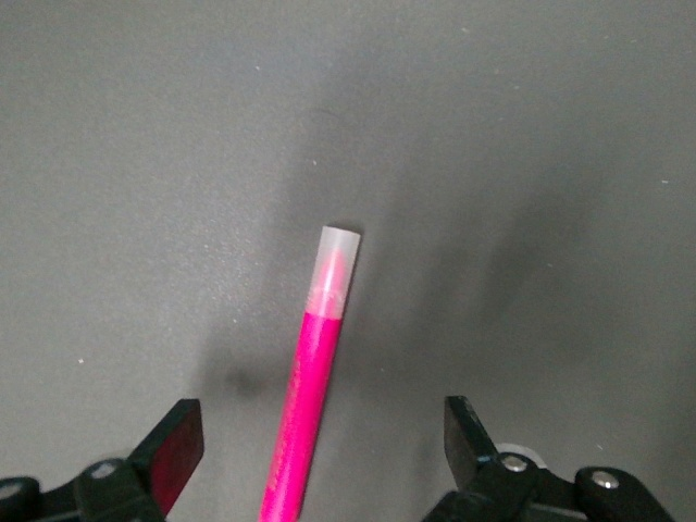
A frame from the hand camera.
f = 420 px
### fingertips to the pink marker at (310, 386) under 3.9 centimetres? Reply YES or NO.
YES.

